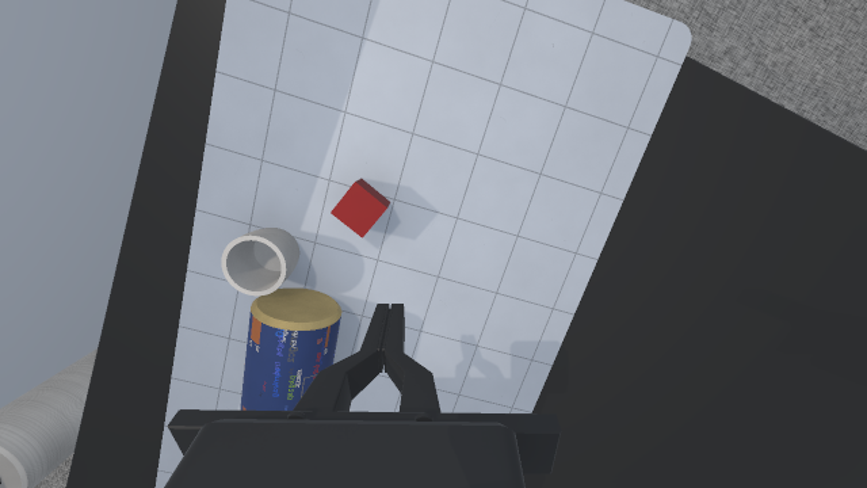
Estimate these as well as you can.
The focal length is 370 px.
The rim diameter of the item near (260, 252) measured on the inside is 4.4 centimeters.
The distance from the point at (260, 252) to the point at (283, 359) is 10.6 centimeters.
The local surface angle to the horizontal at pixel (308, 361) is 36°.
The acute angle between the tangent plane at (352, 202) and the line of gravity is 90°.
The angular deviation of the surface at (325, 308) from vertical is 0°.
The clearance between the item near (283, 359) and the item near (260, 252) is 0.4 centimeters.
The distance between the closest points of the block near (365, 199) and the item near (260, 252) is 4.8 centimeters.
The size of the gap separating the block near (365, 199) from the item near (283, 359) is 6.8 centimeters.
